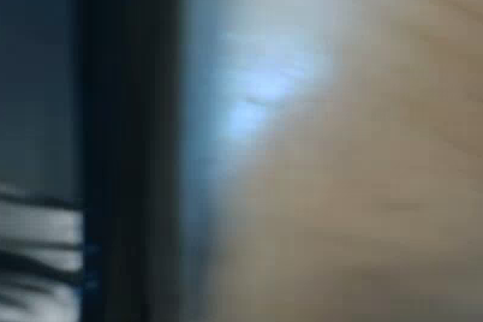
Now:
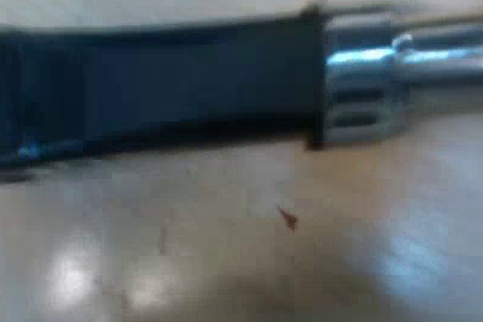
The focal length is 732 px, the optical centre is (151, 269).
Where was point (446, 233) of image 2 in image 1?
out of view
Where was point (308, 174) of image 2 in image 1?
out of view
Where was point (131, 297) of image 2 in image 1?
out of view
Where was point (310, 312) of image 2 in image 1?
out of view
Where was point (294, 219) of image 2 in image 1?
out of view
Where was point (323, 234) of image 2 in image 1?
out of view
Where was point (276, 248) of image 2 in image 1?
out of view
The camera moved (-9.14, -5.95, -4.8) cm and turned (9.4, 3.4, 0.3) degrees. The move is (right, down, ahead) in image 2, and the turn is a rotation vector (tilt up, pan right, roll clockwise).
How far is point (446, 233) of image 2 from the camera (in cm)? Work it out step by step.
Match in image 1: out of view, so can't triangulate
Depth by eye ≈ 15.3 cm
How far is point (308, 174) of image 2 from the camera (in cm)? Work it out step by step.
Match in image 1: out of view, so can't triangulate
Depth by eye ≈ 15.6 cm
